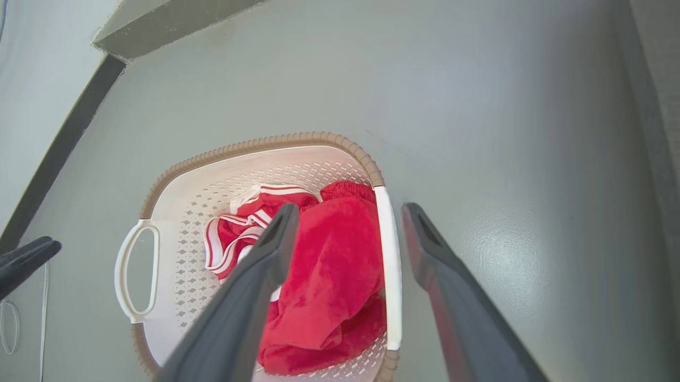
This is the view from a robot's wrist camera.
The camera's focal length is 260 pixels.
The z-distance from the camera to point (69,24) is 0.57 m.
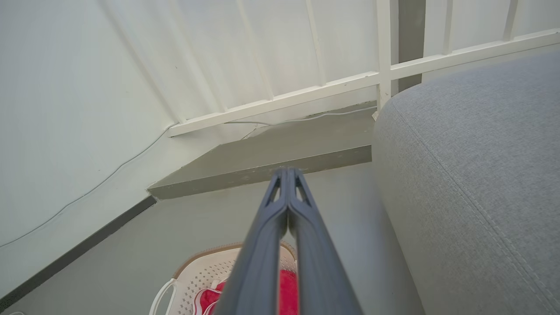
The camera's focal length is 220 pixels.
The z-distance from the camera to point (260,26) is 0.84 m.
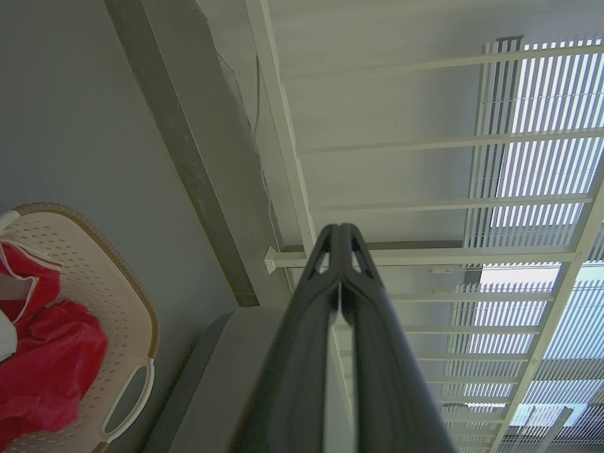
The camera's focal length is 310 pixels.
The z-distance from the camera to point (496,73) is 0.75 m.
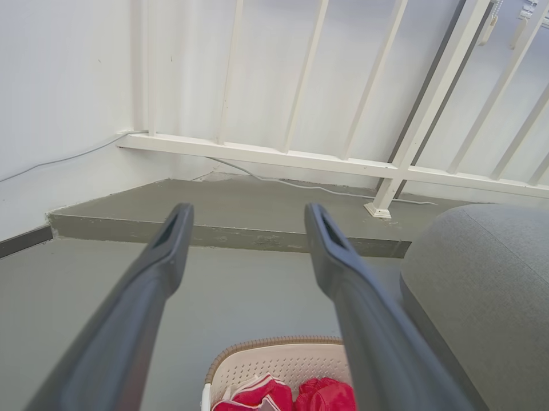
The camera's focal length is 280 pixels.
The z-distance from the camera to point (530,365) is 0.44 m.
